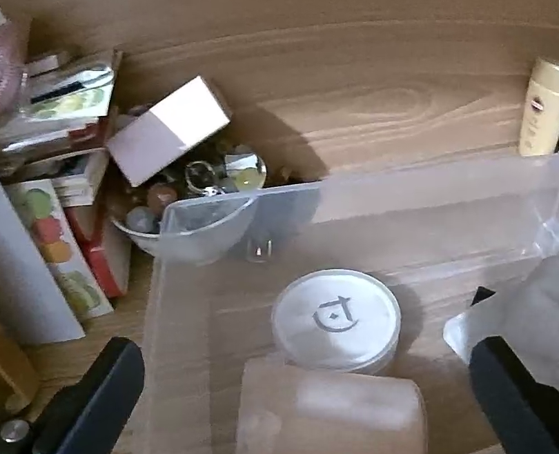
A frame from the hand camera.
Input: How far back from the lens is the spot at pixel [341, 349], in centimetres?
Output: Estimated at 18.8 cm.
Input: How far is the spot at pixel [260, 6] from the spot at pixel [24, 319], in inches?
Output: They're about 10.1 in apart.
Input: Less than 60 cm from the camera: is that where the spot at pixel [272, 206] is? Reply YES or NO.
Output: YES
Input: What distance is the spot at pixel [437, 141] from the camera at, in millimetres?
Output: 357 mm.
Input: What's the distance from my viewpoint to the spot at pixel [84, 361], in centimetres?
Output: Around 23.0 cm.
